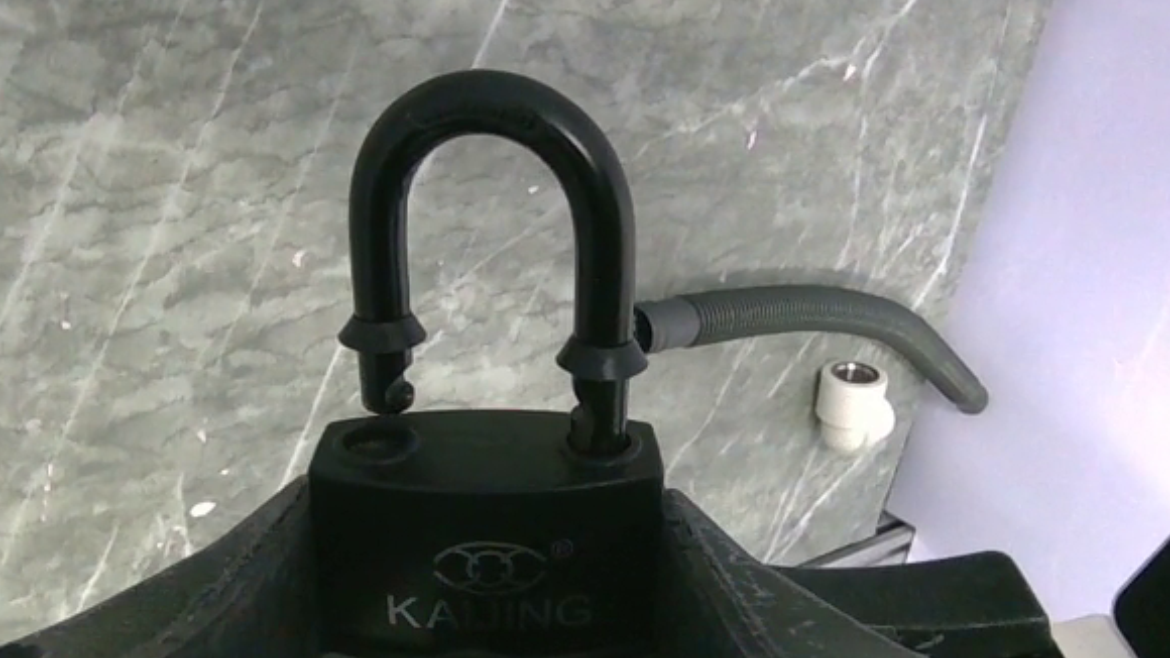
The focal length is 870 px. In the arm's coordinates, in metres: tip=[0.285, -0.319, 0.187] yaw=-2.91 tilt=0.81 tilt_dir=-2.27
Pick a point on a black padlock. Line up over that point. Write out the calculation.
Black padlock: at (489, 527)
Going straight down, the gripper lands at: (498, 503)
Offset right in the image: about -0.015 m
Offset up in the image: about 0.010 m (as if seen from straight overhead; perspective puts the point's pixel below the landing spot)
Image right, in the arm's axes = (cos(yaw), sin(yaw)) = (cos(-2.91), sin(-2.91)) = (-0.973, -0.230)
Image up, in the arm's axes = (-sin(yaw), cos(yaw)) = (0.230, -0.973)
Move = offset right * image right + offset up * image up = -0.015 * (-0.973, -0.230) + 0.010 * (0.230, -0.973) = (0.017, -0.006) m
Target = tip + move = (0.285, -0.319) + (0.017, -0.006) = (0.302, -0.325) m
Length of the move = sqrt(0.017^2 + (-0.006)^2) = 0.018 m
Already lined up (within 0.02 m)? 0.018 < 0.02, so yes
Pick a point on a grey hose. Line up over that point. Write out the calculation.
Grey hose: at (811, 315)
Going straight down, the gripper lands at: (498, 503)
Offset right in the image: about 0.316 m
Offset up in the image: about -0.076 m (as if seen from straight overhead; perspective puts the point's pixel above the landing spot)
Image right, in the arm's axes = (cos(yaw), sin(yaw)) = (cos(-2.91), sin(-2.91)) = (-0.973, -0.230)
Image up, in the arm's axes = (-sin(yaw), cos(yaw)) = (0.230, -0.973)
Move = offset right * image right + offset up * image up = 0.316 * (-0.973, -0.230) + (-0.076) * (0.230, -0.973) = (-0.325, 0.001) m
Target = tip + move = (0.285, -0.319) + (-0.325, 0.001) = (-0.040, -0.318) m
Length of the move = sqrt((-0.325)^2 + 0.001^2) = 0.325 m
Already lined up (within 0.02 m)? 0.325 >= 0.02, so no
